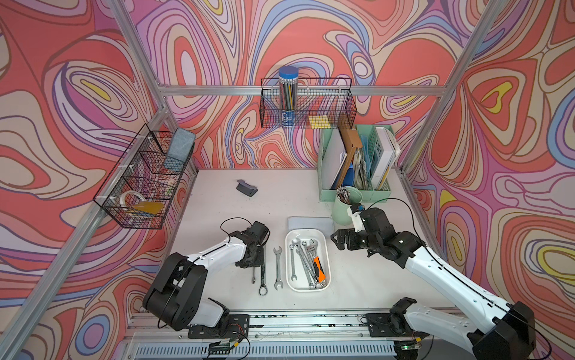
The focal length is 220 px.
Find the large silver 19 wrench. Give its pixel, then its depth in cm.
(296, 242), 93.6 cm
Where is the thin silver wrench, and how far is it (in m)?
(291, 246), 0.930 m
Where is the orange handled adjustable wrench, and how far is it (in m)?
(321, 281), 0.820 m
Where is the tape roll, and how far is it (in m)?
(122, 199), 0.668 m
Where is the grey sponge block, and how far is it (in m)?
(182, 141), 0.823 m
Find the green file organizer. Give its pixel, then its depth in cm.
(365, 157), 94.5 cm
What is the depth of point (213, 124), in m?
1.048
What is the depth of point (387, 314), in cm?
76.8
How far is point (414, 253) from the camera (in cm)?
52.3
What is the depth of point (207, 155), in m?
1.193
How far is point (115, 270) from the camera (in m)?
0.708
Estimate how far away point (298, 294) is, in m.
0.822
